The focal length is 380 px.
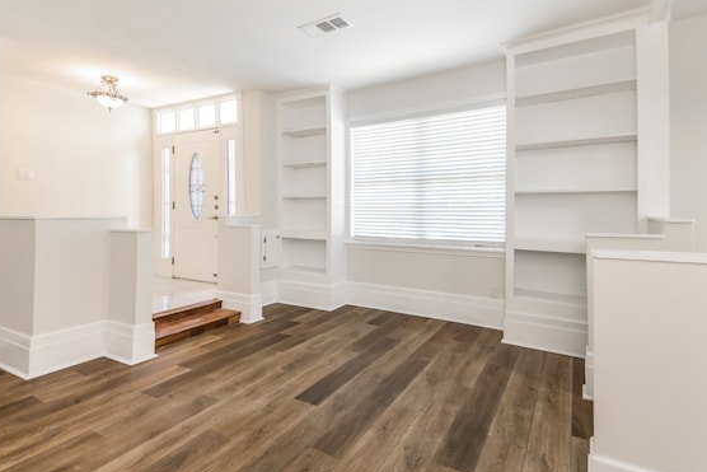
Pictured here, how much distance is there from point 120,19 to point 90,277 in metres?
2.03

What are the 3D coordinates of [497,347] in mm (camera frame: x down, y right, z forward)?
(977, 1260, 3290)

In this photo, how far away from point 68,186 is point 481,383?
5198 millimetres

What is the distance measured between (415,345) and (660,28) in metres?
3.12

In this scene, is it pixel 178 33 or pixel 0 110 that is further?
pixel 0 110

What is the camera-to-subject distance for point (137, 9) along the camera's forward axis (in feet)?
9.28

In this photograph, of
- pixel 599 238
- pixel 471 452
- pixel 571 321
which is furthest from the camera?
pixel 571 321

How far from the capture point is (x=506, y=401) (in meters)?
2.36

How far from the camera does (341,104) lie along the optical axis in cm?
471

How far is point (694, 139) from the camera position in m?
3.04

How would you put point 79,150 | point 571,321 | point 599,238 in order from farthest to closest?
1. point 79,150
2. point 571,321
3. point 599,238

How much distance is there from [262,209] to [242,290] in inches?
43.7

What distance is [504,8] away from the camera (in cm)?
280

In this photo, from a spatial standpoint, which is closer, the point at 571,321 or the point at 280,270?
the point at 571,321

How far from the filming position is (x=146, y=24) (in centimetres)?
306

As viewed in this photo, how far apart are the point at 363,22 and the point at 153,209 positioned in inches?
171

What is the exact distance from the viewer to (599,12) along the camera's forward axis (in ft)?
9.40

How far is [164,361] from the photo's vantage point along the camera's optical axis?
2965mm

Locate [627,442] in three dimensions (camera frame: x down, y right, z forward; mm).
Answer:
(775, 1031, 1414)

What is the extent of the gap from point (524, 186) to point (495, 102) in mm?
918

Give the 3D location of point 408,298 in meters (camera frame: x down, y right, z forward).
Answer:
(0.72, 0.64, 4.38)

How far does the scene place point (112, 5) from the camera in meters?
2.77

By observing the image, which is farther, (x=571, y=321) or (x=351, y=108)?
(x=351, y=108)
